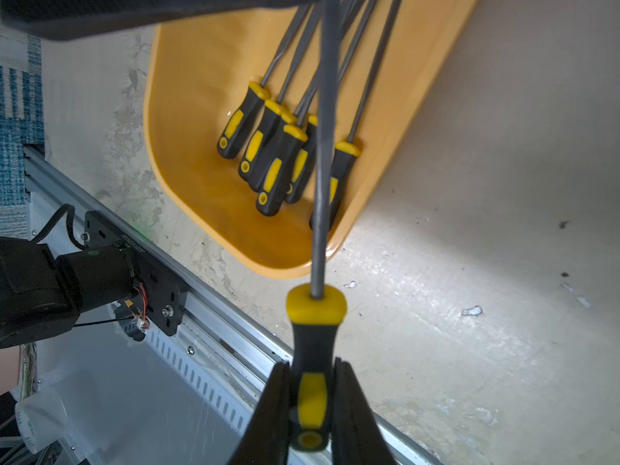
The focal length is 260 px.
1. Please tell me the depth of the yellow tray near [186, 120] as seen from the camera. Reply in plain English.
That's 20.5 centimetres.
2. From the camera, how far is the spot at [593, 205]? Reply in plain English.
Estimated at 13.1 centimetres.
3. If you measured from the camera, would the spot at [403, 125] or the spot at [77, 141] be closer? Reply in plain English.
It's the spot at [403, 125].
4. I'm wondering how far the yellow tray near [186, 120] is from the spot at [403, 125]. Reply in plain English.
They're about 17.2 centimetres apart.
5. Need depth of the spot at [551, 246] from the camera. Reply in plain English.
I'd estimate 14.1 centimetres.
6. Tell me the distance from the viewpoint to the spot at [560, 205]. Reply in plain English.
It's roughly 13.7 centimetres from the lens.
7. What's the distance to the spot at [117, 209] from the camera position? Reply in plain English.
That's 34.3 centimetres.
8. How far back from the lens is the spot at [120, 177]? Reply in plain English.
32.8 centimetres, roughly.
